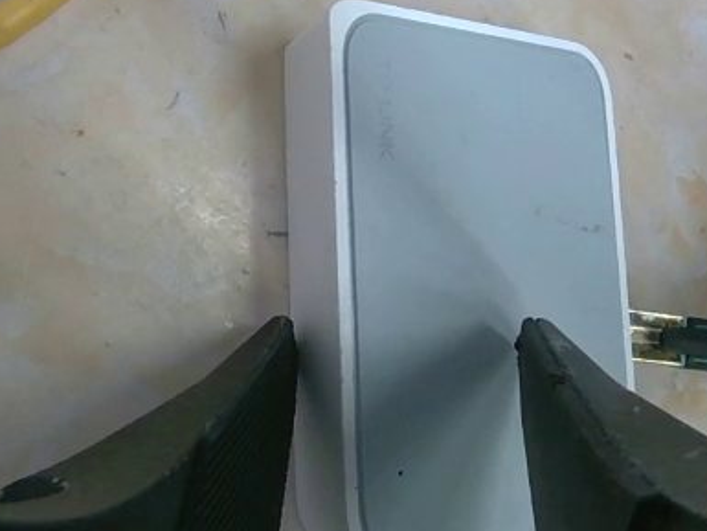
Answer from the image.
I'd like the distance from the camera to the point at (480, 98). Give it in millimeters. A rough figure will do. Answer in JSON.
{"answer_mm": 156}
Which is the more faraway one, the point at (404, 394) or the point at (619, 318)? Answer in JSON.
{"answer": "point at (619, 318)"}
I want to know how far the point at (702, 217) is from the camera. Give it in millimeters. A rough figure will do. Answer in JSON.
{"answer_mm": 215}
Compute the depth of the point at (134, 524) in camera coordinates. Give it in millimeters. A rough figure will do. Answer in JSON.
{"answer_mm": 64}
How much distance separates the camera from the point at (441, 269) in millimeters? A rough figure will do. Answer in JSON.
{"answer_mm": 148}
How far from the camera would you say the point at (157, 6) is in millimeters? A rough figure will do. Answer in JSON.
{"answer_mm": 151}
Estimate the true distance between the point at (404, 394) and the point at (441, 269). Give it in millimeters. A rough figure will do. Answer in JSON.
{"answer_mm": 24}
Say how far the point at (134, 524) is from the point at (157, 6). Give it in millimeters. A rough figure will do. Answer in JSON.
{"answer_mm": 113}
